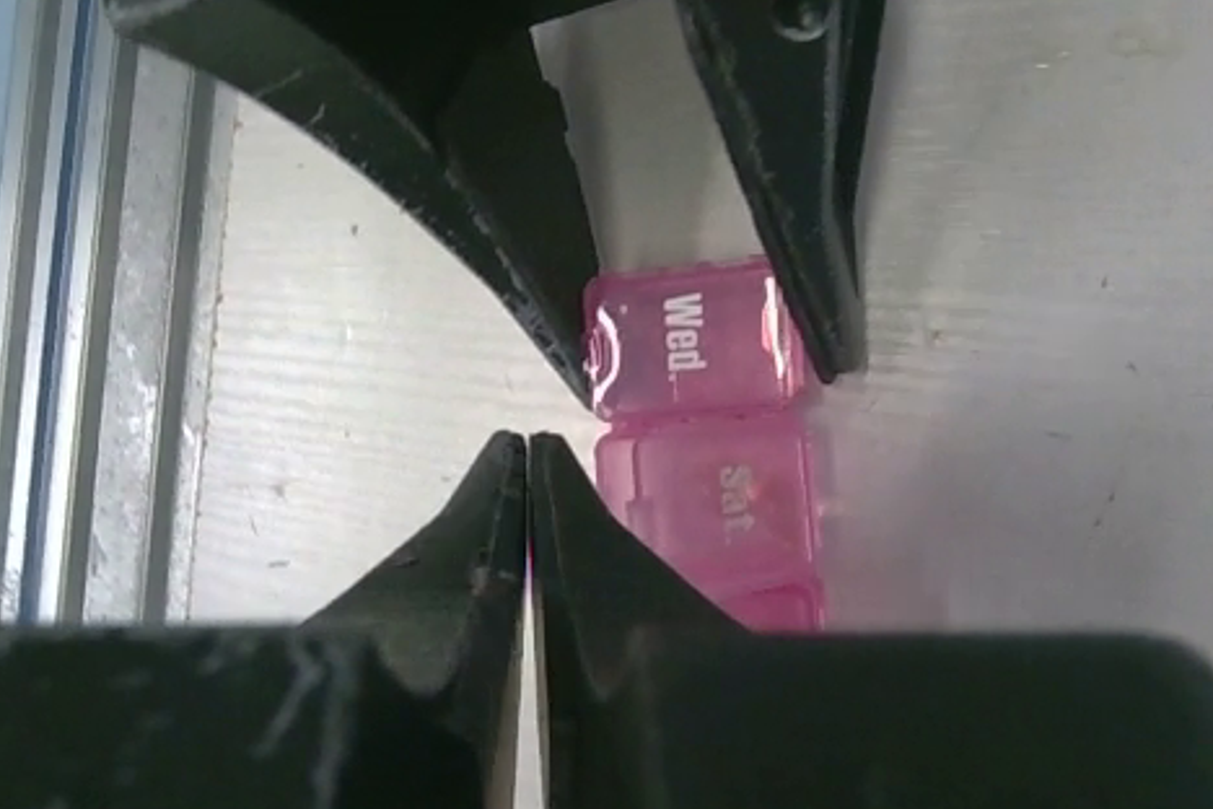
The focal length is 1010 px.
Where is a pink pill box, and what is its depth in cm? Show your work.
Pixel: (693, 340)
Edges: (590, 353), (793, 329)
Size in the image = √((793 - 590)² + (353 - 329)²) = 204 px
True size ≈ 3.8 cm
Distance = focal length × true size / size in the image = 1010 × 3.8 / 204 = 18.8 cm
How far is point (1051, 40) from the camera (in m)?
0.18
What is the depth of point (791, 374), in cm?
17.8
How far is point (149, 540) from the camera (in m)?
0.27
